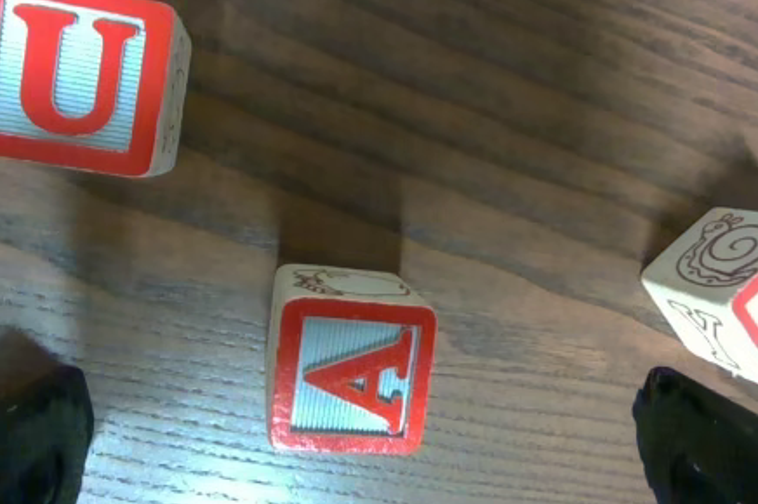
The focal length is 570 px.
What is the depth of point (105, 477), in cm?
13.0
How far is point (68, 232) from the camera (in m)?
0.12
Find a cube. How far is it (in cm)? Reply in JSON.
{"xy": [352, 322], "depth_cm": 10.5}
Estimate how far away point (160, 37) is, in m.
0.10
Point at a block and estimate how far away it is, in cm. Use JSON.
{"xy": [82, 47], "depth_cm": 9.3}
